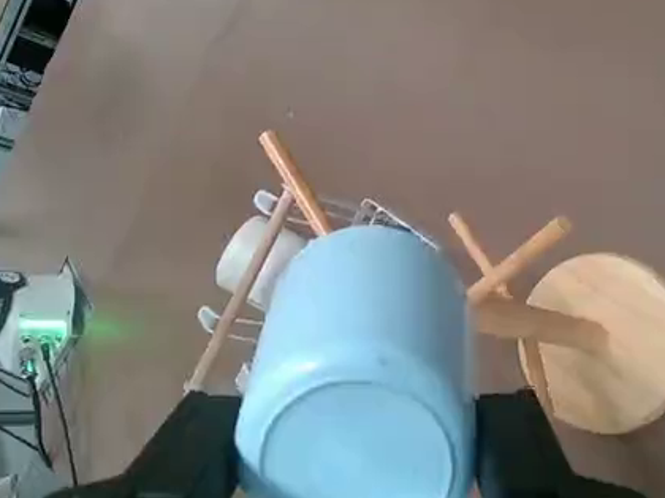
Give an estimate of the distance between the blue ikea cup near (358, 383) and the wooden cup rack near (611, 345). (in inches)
17.2 in.
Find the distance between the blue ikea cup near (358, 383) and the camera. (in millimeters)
118 mm.
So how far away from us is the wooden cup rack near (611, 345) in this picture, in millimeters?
488 mm.
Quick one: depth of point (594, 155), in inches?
21.2 in.
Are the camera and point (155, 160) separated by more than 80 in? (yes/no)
No.
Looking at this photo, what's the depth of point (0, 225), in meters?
1.666 m.
